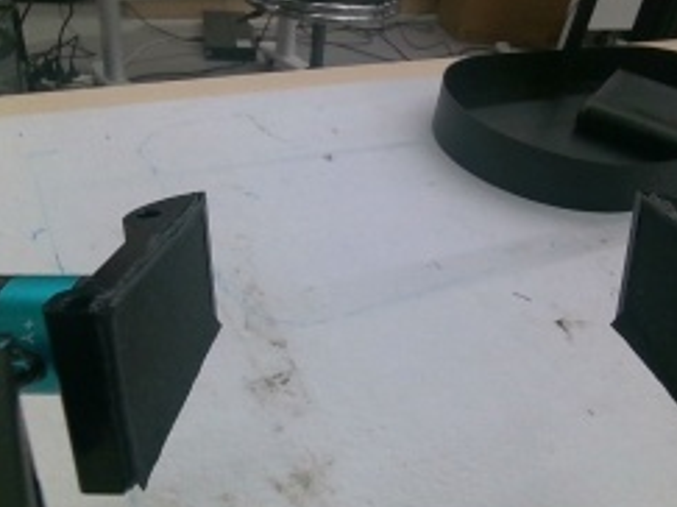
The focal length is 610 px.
Q: Tell me the distance from the viewpoint to pixel (71,383). (in millimetres) Digits only.
A: 74
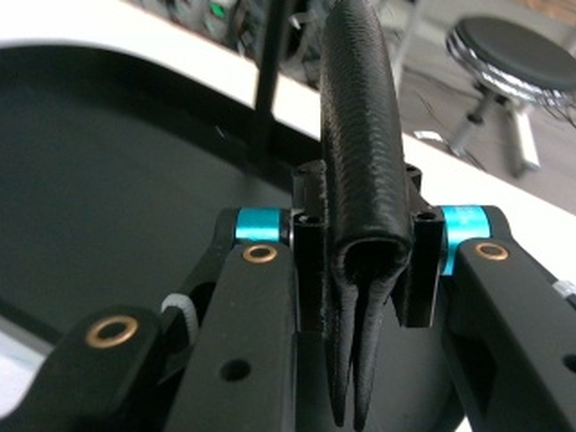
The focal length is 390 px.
Q: Tell me the distance from the viewpoint to pixel (11,146). (in millimetres) Digits only.
A: 217
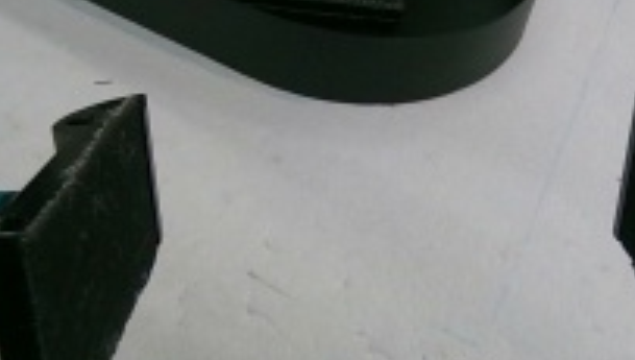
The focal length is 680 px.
Q: Tell me the distance from the viewpoint to the tray at (361,61). (in millimetres) Digits only.
A: 223
